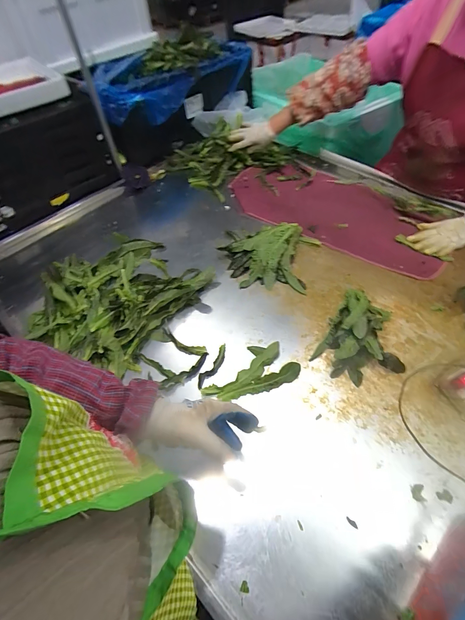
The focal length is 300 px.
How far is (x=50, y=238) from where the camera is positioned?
0.904m

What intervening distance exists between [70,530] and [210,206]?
34.74 inches

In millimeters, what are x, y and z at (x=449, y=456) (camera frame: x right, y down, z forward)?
(374, 255, 501)

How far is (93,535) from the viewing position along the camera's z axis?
211 millimetres

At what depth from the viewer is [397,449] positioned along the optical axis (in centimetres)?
51.2

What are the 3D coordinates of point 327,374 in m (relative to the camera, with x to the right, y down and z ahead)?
(0.193, 0.132, 0.600)

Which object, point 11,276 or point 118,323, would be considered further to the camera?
point 11,276

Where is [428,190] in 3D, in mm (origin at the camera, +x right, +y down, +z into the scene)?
(587, -353, 924)

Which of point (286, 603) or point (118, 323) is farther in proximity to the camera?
point (118, 323)

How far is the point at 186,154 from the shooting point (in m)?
1.079

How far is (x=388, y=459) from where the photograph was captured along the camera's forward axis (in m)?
0.504

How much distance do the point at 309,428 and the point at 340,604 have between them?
244 mm

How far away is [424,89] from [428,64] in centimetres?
5.2

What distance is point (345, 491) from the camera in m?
0.486

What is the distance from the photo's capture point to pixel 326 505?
1.557 ft

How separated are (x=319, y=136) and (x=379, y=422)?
38.41 inches

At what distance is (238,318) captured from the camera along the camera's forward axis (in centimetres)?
69.2

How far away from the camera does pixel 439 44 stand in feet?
2.443

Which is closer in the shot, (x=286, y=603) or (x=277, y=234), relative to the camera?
(x=286, y=603)

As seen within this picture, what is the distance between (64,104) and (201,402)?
2.990ft

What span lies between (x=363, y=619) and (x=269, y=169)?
3.634ft

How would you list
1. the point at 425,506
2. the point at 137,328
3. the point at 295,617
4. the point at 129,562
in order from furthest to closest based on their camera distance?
the point at 137,328 > the point at 425,506 > the point at 295,617 > the point at 129,562

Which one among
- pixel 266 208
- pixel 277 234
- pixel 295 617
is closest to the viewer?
pixel 295 617
